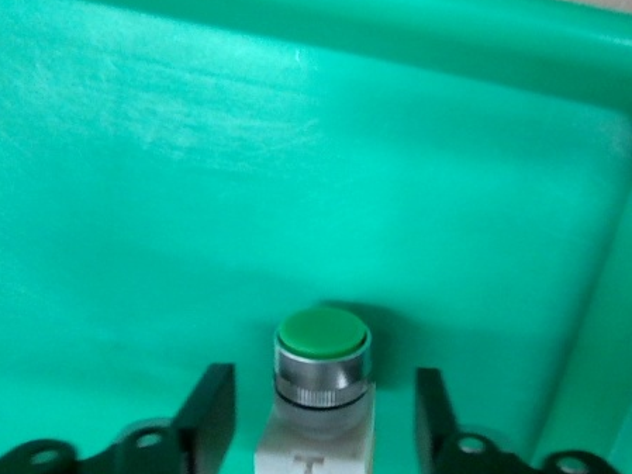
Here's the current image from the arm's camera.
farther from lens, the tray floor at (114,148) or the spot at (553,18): the tray floor at (114,148)
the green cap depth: 14.5 centimeters
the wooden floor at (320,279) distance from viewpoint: can't see any wooden floor
